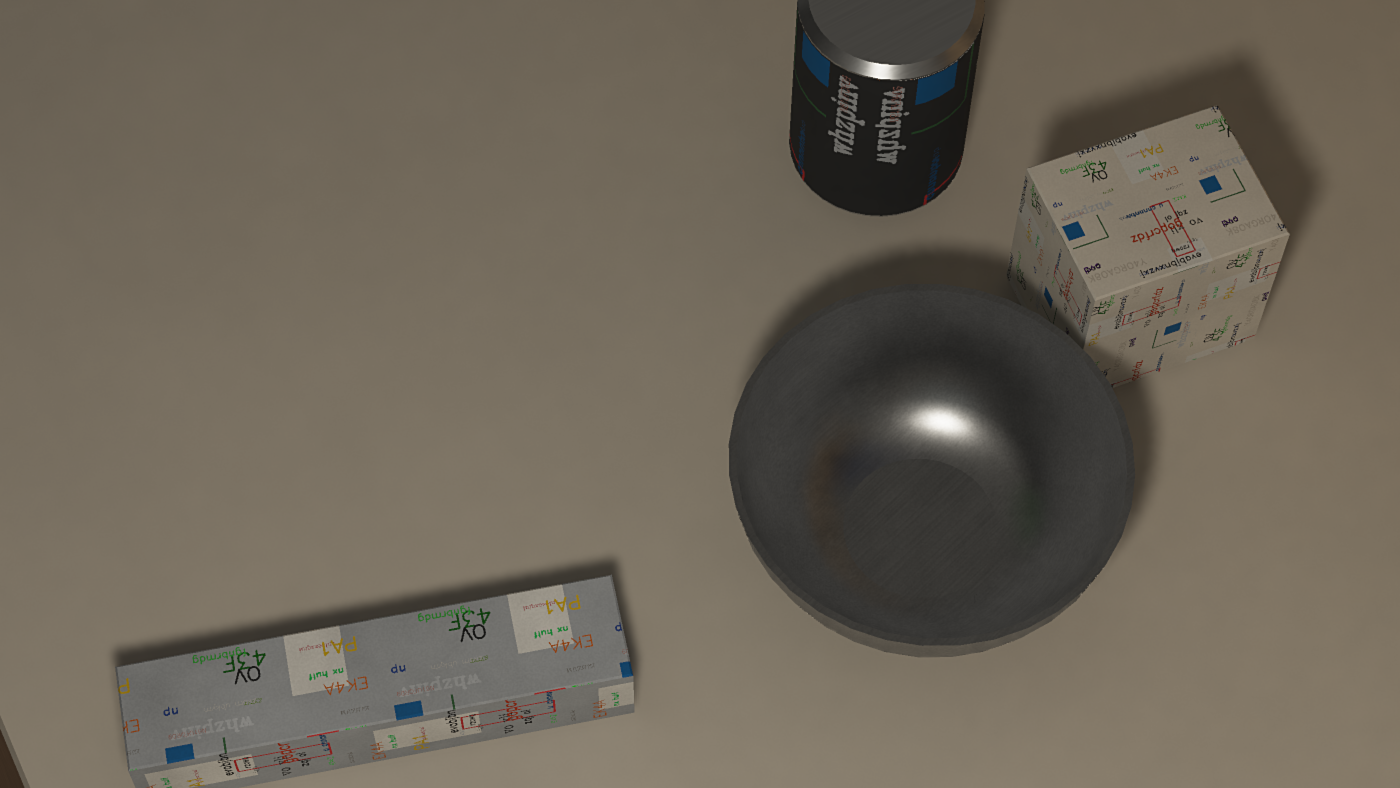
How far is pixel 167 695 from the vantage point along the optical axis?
1.132 m

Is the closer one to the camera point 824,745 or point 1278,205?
point 824,745

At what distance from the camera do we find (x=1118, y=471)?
3.808 feet

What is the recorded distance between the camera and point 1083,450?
1187mm

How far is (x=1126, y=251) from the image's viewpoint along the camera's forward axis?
3.842ft

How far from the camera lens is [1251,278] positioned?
3.929 feet

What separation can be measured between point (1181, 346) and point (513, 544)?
281mm

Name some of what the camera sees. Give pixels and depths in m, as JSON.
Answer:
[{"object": "bowl", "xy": [930, 469], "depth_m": 1.216}, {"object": "can", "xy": [882, 99], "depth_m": 1.195}]

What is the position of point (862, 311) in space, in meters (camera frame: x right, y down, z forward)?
(0.064, -0.032, 1.190)

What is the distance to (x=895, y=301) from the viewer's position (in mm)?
1190

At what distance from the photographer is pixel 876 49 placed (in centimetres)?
118.4

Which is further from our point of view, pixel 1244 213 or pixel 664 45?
pixel 664 45

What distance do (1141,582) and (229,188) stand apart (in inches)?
16.30

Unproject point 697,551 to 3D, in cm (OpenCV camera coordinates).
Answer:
(-0.1, 6.2, 120.3)

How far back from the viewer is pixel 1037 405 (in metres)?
1.202

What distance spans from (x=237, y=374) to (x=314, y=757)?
0.587 feet

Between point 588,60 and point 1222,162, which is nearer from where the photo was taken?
point 1222,162

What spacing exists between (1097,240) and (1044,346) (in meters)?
0.047
